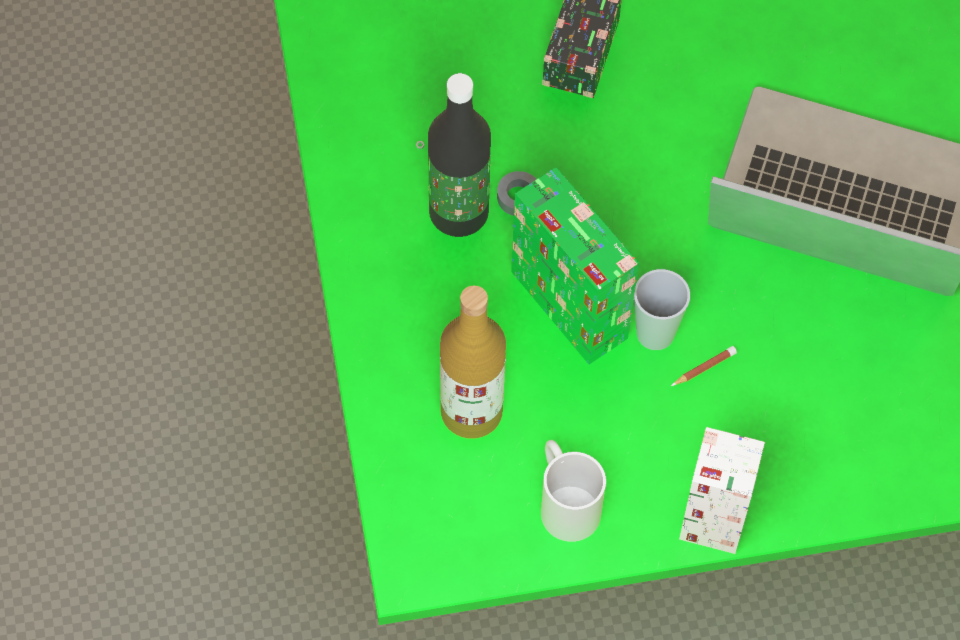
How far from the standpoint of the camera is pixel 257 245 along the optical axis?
13.674 ft

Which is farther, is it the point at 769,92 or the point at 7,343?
the point at 7,343

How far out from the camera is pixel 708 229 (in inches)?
124.78

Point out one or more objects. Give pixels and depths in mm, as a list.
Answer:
- laptop (846, 182): 3188 mm
- box (573, 265): 2926 mm

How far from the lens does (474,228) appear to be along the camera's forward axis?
3.152 metres

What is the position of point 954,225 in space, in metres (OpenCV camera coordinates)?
(0.598, -0.119, 3.162)

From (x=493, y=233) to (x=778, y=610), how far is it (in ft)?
3.351

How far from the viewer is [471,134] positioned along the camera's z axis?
2.972 metres

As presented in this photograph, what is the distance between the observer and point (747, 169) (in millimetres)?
3195

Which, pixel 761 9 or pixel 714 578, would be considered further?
pixel 714 578

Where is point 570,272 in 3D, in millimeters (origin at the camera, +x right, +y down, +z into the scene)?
(106, -56, 2948)

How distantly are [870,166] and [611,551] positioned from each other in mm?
624

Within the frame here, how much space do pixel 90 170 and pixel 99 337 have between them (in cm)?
31.6

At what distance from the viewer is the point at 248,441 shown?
13.153ft

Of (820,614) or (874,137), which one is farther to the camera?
(820,614)

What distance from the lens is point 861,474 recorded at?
9.913ft

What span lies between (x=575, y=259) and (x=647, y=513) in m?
0.324

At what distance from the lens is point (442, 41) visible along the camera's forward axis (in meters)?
3.290
